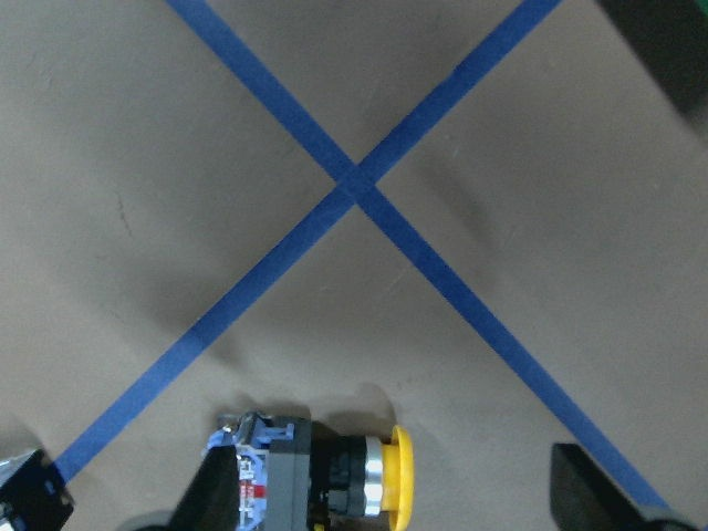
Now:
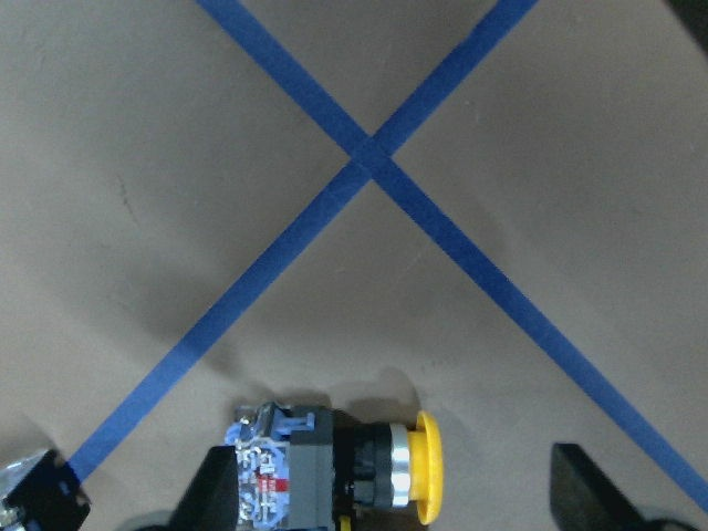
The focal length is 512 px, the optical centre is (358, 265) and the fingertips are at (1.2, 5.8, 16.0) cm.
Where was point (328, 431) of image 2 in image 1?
[306, 441]
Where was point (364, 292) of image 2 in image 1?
[347, 309]
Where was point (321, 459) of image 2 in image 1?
[298, 468]
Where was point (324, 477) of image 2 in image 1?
[301, 485]
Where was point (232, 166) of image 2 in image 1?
[225, 187]
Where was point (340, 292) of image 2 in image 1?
[323, 309]
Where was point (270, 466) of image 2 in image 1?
[249, 472]
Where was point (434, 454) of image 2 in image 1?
[406, 466]
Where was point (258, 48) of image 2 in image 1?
[253, 79]
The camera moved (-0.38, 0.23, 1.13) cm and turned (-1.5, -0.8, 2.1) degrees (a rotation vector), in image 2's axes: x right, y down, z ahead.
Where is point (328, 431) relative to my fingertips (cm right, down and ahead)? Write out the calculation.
In image 1: (306, 441)
Lens distortion: small
With the camera's turn undone = (306, 441) rotated by (1.5, 0.8, -2.1) degrees = (320, 428)
Parallax in x = 320 - 328 = -8 px, too small to triangulate
Depth ≈ 18.1 cm
Right of the camera = (x - centre x) × depth / focal length = (328 - 358) × 18.1 / 512 = -1.1 cm
Down from the camera = (y - centre y) × depth / focal length = (431 - 265) × 18.1 / 512 = 5.9 cm
From the fingertips = (right, down, depth) - fingertips = (-1.1, 5.9, 18.1) - (1.2, 5.8, 16.0) = (-2.3, 0.1, 2.1) cm
Between the fingers? no
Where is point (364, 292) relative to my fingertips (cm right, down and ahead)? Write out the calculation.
In image 1: (347, 309)
Lens distortion: small
With the camera's turn undone = (347, 309) rotated by (1.5, 0.8, -2.1) degrees = (356, 296)
Parallax in x = 356 - 364 = -8 px, too small to triangulate
Depth ≈ 19.3 cm
Right of the camera = (x - centre x) × depth / focal length = (364 - 358) × 19.3 / 512 = 0.2 cm
Down from the camera = (y - centre y) × depth / focal length = (292 - 265) × 19.3 / 512 = 1.0 cm
From the fingertips = (right, down, depth) - fingertips = (0.2, 1.0, 19.3) - (1.2, 5.8, 16.0) = (-1.0, -4.8, 3.3) cm
Between the fingers? no
